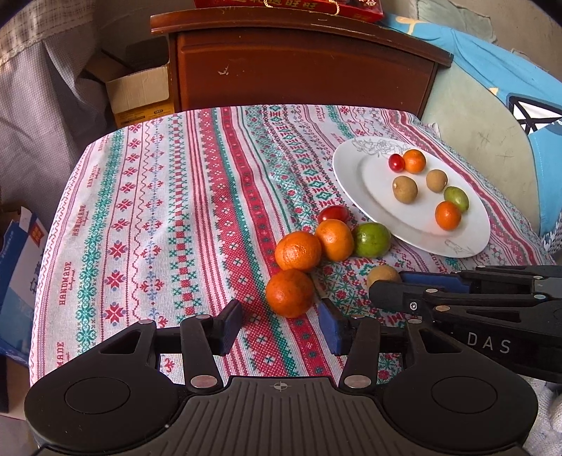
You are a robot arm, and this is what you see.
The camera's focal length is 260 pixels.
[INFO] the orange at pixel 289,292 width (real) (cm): 3.0
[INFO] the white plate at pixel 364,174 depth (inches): 10.8
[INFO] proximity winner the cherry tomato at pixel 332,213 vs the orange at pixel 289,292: orange
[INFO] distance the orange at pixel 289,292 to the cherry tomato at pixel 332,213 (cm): 8.7
